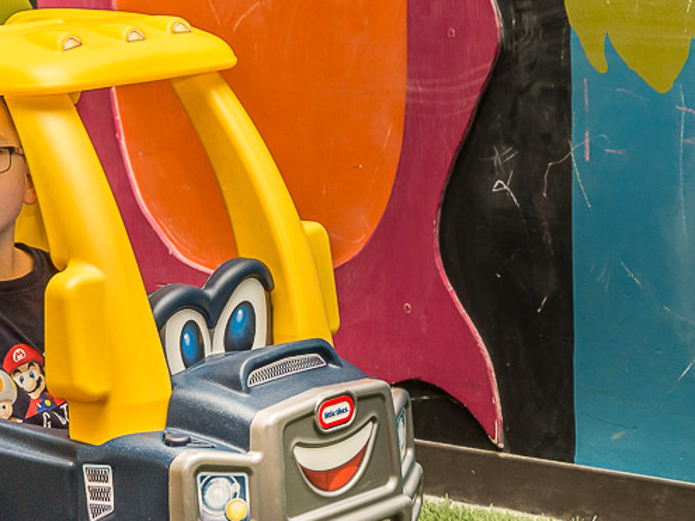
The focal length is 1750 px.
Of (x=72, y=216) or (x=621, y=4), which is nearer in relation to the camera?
(x=72, y=216)

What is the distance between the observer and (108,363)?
2.27 m

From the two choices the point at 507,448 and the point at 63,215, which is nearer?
the point at 63,215

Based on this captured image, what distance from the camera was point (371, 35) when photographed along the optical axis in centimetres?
356

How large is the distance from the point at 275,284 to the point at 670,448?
1.10 m

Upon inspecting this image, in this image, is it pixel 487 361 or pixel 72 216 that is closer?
pixel 72 216

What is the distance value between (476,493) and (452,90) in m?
0.84

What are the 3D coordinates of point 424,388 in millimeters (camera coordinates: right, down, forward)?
(162, 268, 3659)

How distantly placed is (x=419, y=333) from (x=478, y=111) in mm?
485

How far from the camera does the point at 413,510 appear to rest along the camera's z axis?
2.47 m

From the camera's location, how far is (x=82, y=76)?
7.47 feet

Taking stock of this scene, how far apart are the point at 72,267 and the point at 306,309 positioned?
0.47 metres

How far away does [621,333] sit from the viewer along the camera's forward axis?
3.38 meters

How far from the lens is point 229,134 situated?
103 inches

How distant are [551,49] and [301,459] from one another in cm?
133

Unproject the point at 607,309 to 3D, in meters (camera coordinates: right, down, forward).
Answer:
(0.50, 0.10, 3.39)

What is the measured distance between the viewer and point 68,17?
258 centimetres

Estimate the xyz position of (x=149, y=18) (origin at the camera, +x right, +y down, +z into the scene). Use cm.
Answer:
(-29, -35, 254)

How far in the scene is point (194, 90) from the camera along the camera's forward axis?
266 centimetres

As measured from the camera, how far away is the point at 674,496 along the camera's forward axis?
133 inches

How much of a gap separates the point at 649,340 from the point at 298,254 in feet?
3.31
